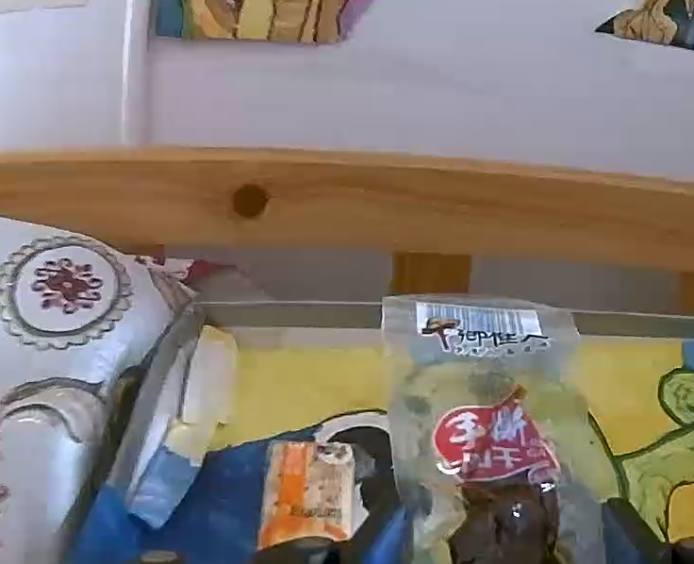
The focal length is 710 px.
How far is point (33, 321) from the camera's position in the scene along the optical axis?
29.5cm

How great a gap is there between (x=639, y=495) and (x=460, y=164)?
207 millimetres

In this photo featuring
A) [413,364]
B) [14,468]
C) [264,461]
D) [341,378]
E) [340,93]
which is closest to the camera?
[413,364]

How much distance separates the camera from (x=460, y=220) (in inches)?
15.63

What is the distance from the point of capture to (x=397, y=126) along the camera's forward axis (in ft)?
1.48

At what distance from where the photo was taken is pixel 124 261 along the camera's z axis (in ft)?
1.20

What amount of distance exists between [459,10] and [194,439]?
30.3cm

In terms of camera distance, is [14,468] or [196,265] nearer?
[14,468]

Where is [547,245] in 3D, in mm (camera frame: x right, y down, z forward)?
(117, -22, 399)

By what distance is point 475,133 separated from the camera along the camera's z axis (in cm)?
44.9

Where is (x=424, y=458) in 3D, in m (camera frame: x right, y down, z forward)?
(0.017, 0.040, 0.155)

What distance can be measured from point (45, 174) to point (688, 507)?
39.5 cm

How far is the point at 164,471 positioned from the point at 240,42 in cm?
27.4

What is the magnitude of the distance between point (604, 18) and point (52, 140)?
382 millimetres

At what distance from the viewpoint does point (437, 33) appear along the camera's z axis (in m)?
0.43

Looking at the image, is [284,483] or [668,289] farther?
[668,289]

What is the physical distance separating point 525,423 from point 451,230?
253 millimetres

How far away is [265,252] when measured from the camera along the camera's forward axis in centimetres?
40.7

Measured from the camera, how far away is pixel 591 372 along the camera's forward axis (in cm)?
35.9

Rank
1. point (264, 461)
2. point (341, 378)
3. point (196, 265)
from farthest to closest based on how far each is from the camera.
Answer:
point (196, 265) > point (341, 378) > point (264, 461)

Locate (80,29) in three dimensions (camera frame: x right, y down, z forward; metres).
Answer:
(-0.187, -0.170, 0.430)

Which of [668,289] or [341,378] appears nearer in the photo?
[341,378]

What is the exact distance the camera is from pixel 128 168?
0.39 metres
